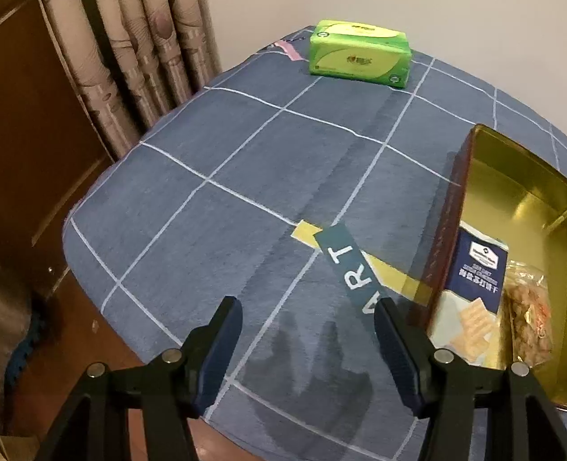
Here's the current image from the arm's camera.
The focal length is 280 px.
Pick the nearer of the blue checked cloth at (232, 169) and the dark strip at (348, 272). dark strip
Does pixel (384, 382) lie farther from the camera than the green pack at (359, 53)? no
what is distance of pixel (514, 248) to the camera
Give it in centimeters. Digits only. 19.1
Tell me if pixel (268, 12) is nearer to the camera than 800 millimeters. yes
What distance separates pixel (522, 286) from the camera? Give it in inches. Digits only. 6.4
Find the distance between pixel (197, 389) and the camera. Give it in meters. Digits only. 0.066
